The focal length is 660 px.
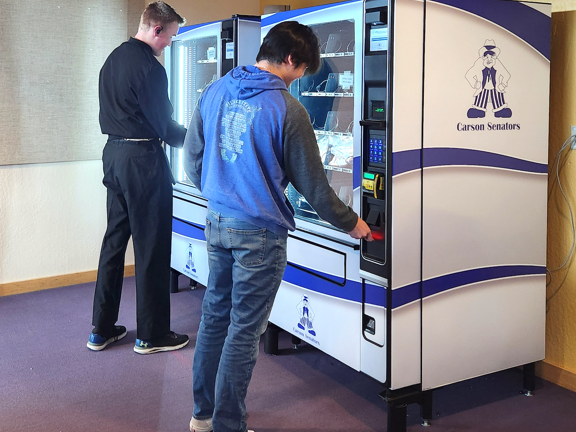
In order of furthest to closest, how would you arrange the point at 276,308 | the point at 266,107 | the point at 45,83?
the point at 45,83 → the point at 276,308 → the point at 266,107

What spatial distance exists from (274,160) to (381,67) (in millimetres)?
573

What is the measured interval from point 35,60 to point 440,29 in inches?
114

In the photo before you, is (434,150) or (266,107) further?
(434,150)

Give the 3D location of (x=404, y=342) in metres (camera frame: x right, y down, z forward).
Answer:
(0.45, 0.49, 2.51)

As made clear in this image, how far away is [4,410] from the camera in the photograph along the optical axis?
9.04 ft

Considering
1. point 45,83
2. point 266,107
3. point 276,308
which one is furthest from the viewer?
point 45,83

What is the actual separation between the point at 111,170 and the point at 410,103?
160 cm

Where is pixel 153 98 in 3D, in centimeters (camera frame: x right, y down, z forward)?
(-65, -57, 318)

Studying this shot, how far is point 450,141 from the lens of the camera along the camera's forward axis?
8.25 ft

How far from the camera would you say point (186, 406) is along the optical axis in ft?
9.14

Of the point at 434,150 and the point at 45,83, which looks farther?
the point at 45,83

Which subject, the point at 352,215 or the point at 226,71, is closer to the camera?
the point at 352,215

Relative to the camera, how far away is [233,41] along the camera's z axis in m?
3.43

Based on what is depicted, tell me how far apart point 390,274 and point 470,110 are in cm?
72

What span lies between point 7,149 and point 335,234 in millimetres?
2551

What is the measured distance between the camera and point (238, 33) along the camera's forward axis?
3.43 meters

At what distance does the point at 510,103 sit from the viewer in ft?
8.70

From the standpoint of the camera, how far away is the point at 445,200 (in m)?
2.53

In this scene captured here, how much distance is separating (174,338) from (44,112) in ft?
6.21

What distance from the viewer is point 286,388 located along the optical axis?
9.74 feet

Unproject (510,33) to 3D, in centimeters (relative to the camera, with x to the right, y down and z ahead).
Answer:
(89, -73, 260)

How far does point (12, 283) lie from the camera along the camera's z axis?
4389mm
